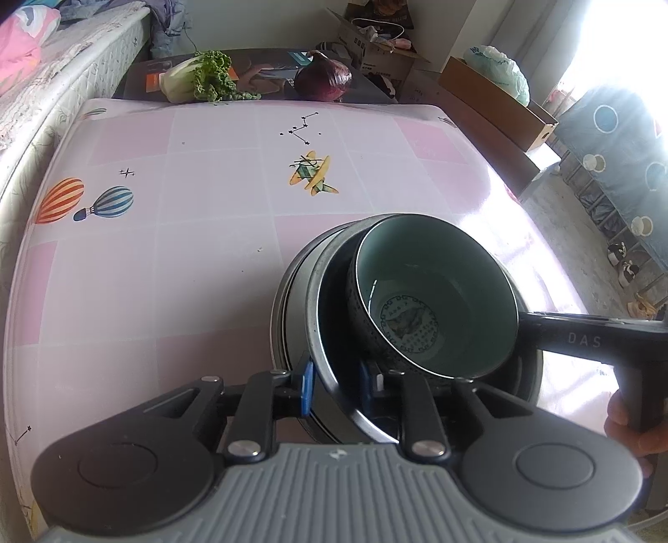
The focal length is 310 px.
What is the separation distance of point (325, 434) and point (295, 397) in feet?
0.196

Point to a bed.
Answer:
[62, 78]

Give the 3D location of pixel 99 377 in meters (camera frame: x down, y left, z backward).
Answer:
(0.062, 0.159, -0.159)

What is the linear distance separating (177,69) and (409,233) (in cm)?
45.7

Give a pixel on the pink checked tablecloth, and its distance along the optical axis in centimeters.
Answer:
(166, 259), 21.7 centimeters

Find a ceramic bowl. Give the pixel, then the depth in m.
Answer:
[443,287], 0.208 m

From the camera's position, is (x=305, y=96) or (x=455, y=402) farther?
(x=305, y=96)

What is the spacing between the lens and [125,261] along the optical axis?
205 millimetres

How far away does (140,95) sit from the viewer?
0.401m

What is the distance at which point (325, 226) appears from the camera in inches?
10.82

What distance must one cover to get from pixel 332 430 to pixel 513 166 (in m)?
0.959

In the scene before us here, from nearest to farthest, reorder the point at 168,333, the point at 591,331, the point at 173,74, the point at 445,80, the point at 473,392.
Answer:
the point at 473,392, the point at 591,331, the point at 168,333, the point at 173,74, the point at 445,80

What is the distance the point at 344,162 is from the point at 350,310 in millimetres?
231

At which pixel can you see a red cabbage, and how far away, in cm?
(322, 78), 43.7 cm

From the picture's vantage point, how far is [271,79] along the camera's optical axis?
0.518m

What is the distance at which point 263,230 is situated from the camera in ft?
0.835

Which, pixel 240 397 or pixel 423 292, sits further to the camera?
pixel 423 292

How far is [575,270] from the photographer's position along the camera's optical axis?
126.9 centimetres

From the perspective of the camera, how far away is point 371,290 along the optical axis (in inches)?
7.76

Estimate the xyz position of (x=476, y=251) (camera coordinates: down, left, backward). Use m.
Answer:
(-0.023, -0.094, -0.195)

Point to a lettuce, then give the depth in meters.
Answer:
(199, 77), 0.359 meters

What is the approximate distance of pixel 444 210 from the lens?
336 mm
